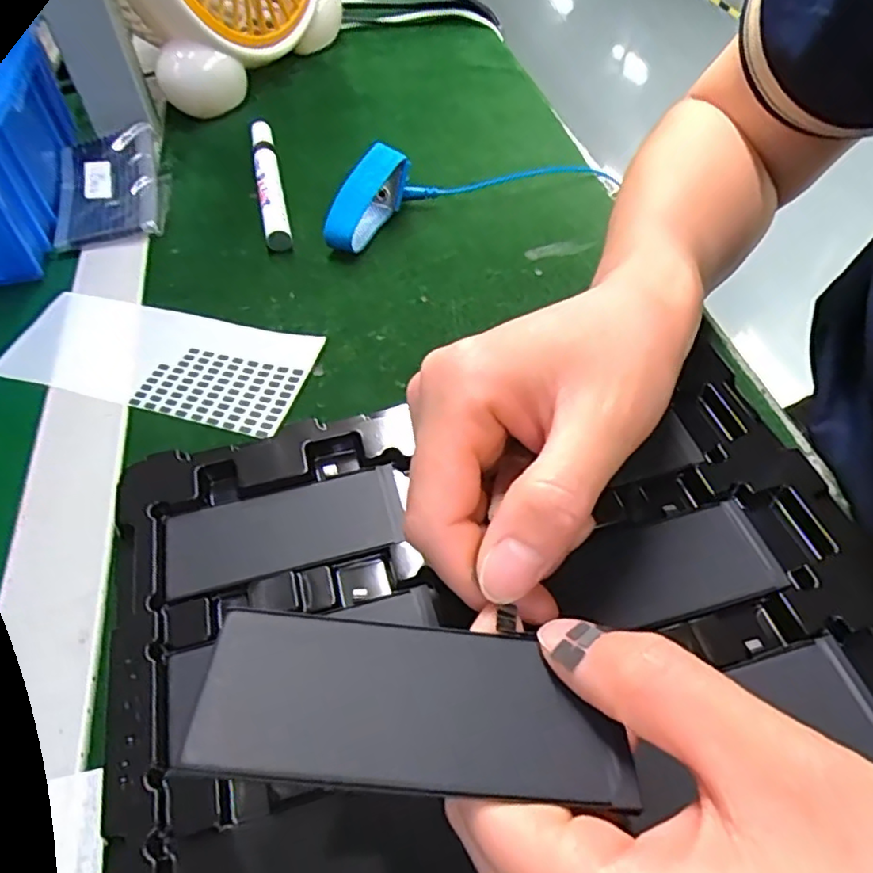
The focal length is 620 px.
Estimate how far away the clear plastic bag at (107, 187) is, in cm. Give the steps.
Edge pixels: (148, 124), (55, 250)
Physical size parallel to the image plane: about 10.1 cm
Apparent size = sqrt((148 - 55)^2 + (250 - 124)^2) = 157 px
Distance from the camera = focal length * physical size / apparent size = 620 * 10.1 / 157 = 39.9 cm
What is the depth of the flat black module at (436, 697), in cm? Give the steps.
Edge pixels: (198, 691), (625, 733)
Physical size parallel to the image plane: about 9.6 cm
Apparent size = sqrt((625 - 198)^2 + (733 - 691)^2) = 429 px
Distance from the camera = focal length * physical size / apparent size = 620 * 9.6 / 429 = 13.9 cm
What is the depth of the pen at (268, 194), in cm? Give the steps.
Edge pixels: (257, 120), (280, 252)
Physical size parallel to the image plane: about 8.8 cm
Apparent size = sqrt((280 - 257)^2 + (252 - 120)^2) = 134 px
Distance from the camera = focal length * physical size / apparent size = 620 * 8.8 / 134 = 40.7 cm
